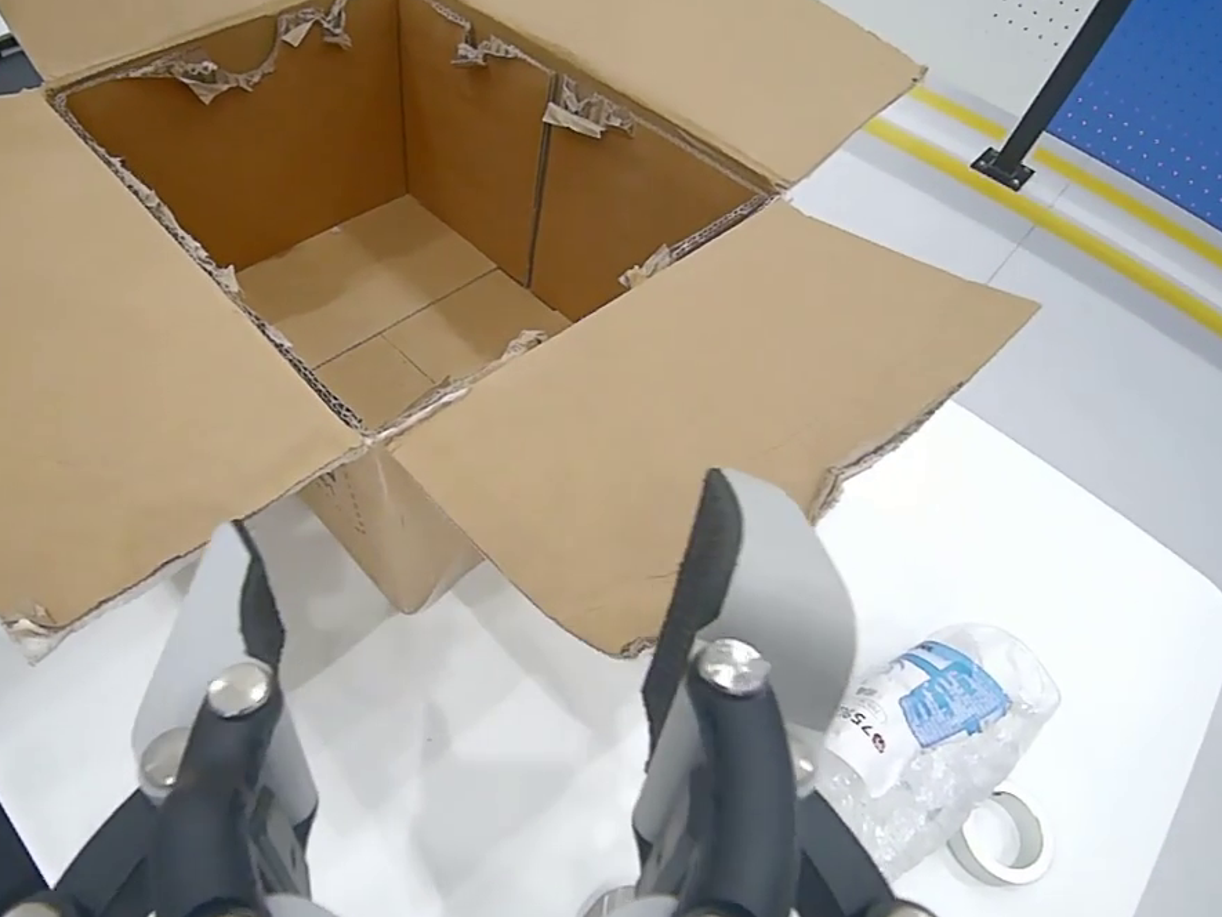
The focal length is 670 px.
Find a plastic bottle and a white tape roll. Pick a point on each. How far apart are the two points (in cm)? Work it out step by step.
Plastic bottle: at (935, 727), depth: about 29.0 cm
White tape roll: at (983, 854), depth: about 30.8 cm
Difference across the image: about 7.9 cm
Depth difference = 30.8 - 29.0 = 1.8 cm
Straight-line distance = sqrt(difference across the image^2 + depth difference^2) = sqrt(7.9^2 + 1.8^2) = 8.1 cm
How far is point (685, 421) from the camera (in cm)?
22.9
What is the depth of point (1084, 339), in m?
1.390
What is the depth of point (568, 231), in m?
0.426
